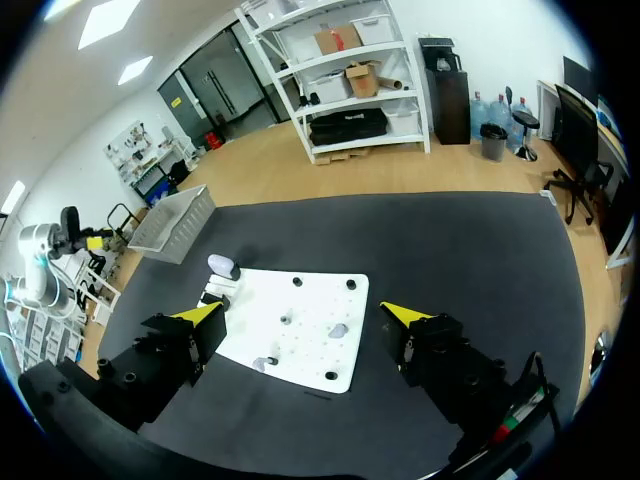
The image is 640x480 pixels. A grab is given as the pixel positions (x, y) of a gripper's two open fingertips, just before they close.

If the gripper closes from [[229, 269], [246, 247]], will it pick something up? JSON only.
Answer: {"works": false, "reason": "finger_hits_object"}

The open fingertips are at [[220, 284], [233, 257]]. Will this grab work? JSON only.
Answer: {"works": true}

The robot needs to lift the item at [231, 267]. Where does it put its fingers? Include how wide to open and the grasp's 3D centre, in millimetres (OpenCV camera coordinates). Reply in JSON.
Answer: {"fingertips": [[219, 282], [236, 260]], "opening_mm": 51, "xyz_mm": [-142, 68, 354]}

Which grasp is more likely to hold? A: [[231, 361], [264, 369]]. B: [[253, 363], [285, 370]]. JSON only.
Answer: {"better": "B", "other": "finger_hits_object"}

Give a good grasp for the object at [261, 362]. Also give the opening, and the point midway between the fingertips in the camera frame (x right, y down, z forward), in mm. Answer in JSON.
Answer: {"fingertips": [[251, 362], [289, 367]], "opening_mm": 57, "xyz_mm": [-49, 168, 230]}

